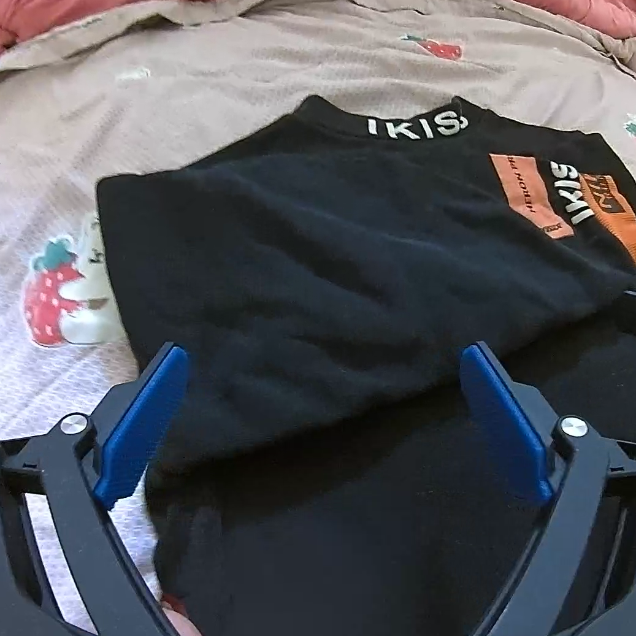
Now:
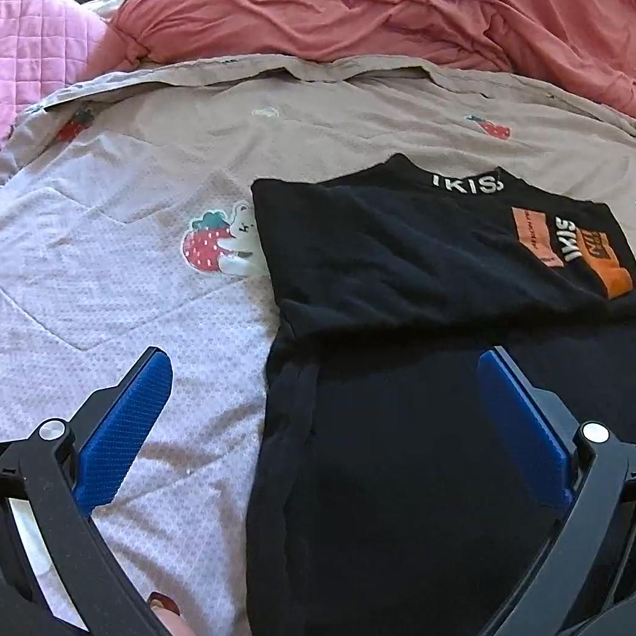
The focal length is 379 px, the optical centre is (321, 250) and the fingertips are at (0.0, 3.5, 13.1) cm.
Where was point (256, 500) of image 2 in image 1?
out of view
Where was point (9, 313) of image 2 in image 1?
out of view
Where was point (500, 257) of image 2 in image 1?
[487, 242]
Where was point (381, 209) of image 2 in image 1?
[287, 193]
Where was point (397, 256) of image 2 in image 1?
[318, 277]
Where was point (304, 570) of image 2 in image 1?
out of view
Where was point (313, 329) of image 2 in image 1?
[200, 443]
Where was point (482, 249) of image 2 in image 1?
[459, 234]
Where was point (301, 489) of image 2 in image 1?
out of view
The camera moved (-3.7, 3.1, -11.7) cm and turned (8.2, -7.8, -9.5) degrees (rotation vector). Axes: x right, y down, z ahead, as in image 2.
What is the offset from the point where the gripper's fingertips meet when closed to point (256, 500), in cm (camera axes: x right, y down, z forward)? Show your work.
Same point in image 1: out of view, so can't triangulate
Depth ≈ 15.2 cm
Right of the camera ≈ -3.2 cm
Down from the camera ≈ 12.1 cm
Offset = (right, down, depth) - fingertips = (-3.2, 12.1, 15.2) - (0.0, 3.5, 13.1) = (-3.2, 8.6, 2.1) cm
Between the fingers? no
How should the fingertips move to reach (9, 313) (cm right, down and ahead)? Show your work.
Same point in image 1: out of view, so can't triangulate
Depth ≈ 22.4 cm
Right of the camera ≈ -25.1 cm
Down from the camera ≈ 5.0 cm
Offset = (right, down, depth) - fingertips = (-25.1, 5.0, 22.4) - (0.0, 3.5, 13.1) = (-25.1, 1.5, 9.3) cm
Between the fingers? no
